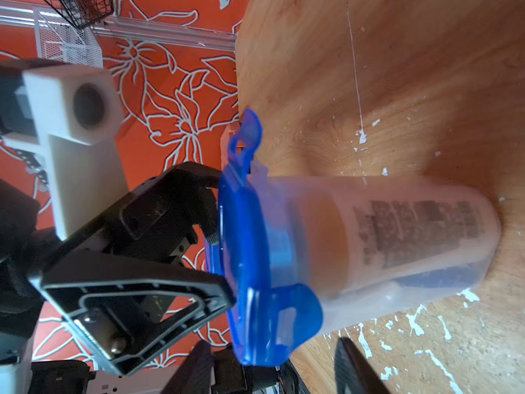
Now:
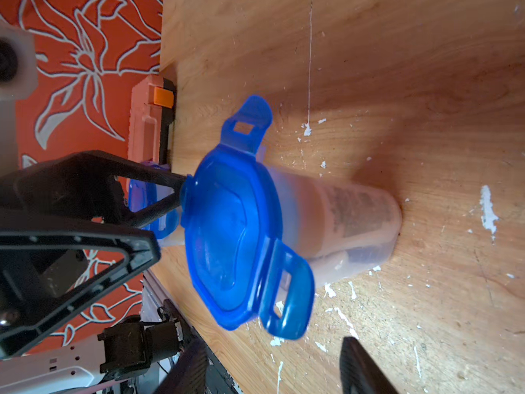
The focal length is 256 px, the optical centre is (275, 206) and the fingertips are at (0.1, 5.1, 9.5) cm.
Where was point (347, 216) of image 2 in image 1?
[389, 241]
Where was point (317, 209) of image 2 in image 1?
[337, 236]
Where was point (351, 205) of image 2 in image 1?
[398, 225]
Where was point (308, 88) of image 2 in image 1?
[356, 91]
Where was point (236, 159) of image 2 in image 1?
[233, 189]
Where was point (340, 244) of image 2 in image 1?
[381, 276]
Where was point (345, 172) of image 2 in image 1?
[410, 176]
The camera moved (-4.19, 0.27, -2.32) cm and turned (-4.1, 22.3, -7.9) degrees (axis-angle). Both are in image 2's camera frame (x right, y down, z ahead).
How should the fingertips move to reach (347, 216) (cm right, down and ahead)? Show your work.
In image 1: (389, 241)
Lens distortion: small
Without the rotation = (389, 241) rotated by (4.1, -22.3, 7.9) degrees = (278, 228)
Disparity in x = 278 - 347 = -69 px
Pixels from centre = 278 - 275 = 3 px
Depth = (focal length × move right - pixels from centre × move ahead) / disparity = (256 × (-4.19) - 3 × (-2.32)) / (-69) = (-1072.64 - (-6.96)) / (-69) = -1065.68 / (-69) = 15.4 cm
Right of the camera = (x - centre x) × depth / focal length = (347 - 275) × 15.4 / 256 = 4.3 cm
Down from the camera = (y - centre y) × depth / focal length = (216 - 206) × 15.4 / 256 = 0.6 cm
From the fingertips = (right, down, depth) - fingertips = (4.3, 0.6, 15.4) - (0.1, 5.1, 9.5) = (4.2, -4.5, 5.9) cm
Between the fingers? no
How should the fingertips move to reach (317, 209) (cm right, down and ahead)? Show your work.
In image 1: (337, 236)
Lens distortion: small
Without the rotation = (337, 236) rotated by (4.1, -22.3, 7.9) degrees = (233, 218)
Disparity in x = 233 - 317 = -84 px
Pixels from centre = 233 - 275 = -42 px
Depth = (focal length × move right - pixels from centre × move ahead) / disparity = (256 × (-4.19) - (-42) × (-2.32)) / (-84) = (-1072.64 - 97.44) / (-84) = -1170.08 / (-84) = 13.9 cm
Right of the camera = (x - centre x) × depth / focal length = (317 - 275) × 13.9 / 256 = 2.3 cm
Down from the camera = (y - centre y) × depth / focal length = (209 - 206) × 13.9 / 256 = 0.2 cm
From the fingertips = (right, down, depth) - fingertips = (2.3, 0.2, 13.9) - (0.1, 5.1, 9.5) = (2.2, -4.9, 4.4) cm
Between the fingers? no
